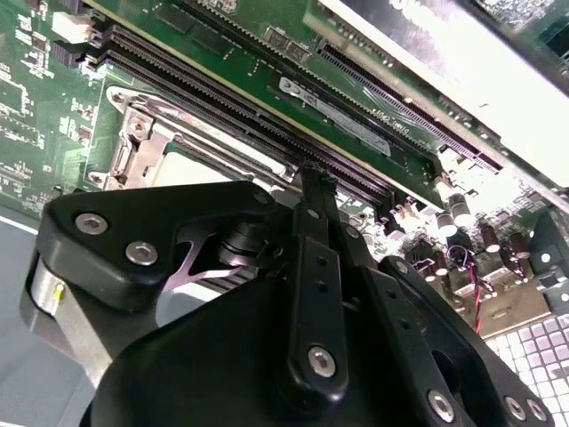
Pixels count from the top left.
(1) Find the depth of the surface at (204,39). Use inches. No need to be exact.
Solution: 4 inches
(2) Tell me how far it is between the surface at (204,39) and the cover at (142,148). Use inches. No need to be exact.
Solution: 3 inches
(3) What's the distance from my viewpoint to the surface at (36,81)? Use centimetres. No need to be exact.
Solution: 15 centimetres
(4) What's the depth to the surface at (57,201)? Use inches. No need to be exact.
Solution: 3 inches
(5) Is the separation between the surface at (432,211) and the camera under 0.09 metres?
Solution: No
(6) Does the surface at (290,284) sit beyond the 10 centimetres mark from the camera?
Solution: No
